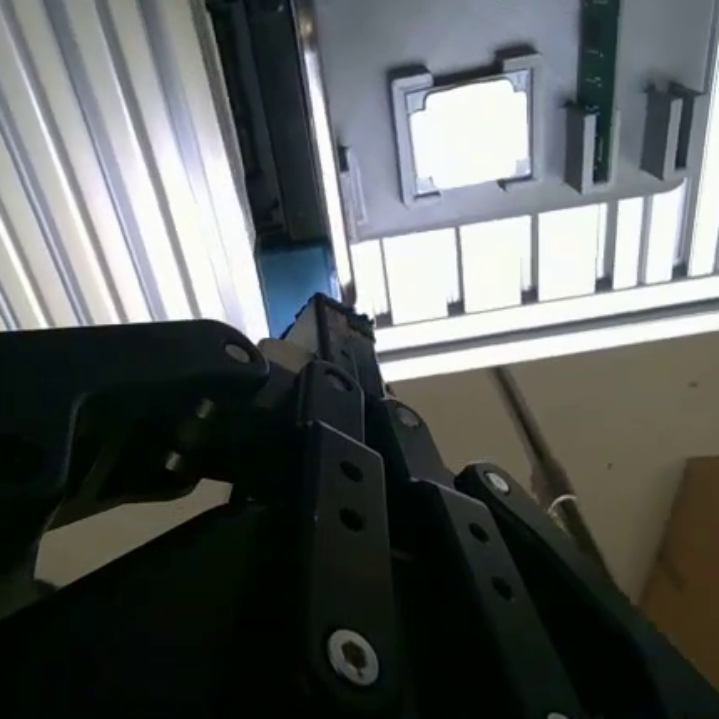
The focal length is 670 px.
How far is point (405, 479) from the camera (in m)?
0.107
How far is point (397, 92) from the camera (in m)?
0.284
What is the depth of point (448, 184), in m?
0.301
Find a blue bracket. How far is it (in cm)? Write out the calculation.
Position in the image: (300, 275)
Endpoints: (263, 292), (337, 280)
Size in the image = sqrt((337 - 263)^2 + (292 - 280)^2) = 75 px
Physical size: about 2.0 cm
Depth = focal length * physical size / size in the image = 670 * 2.0 / 75 = 17.9 cm
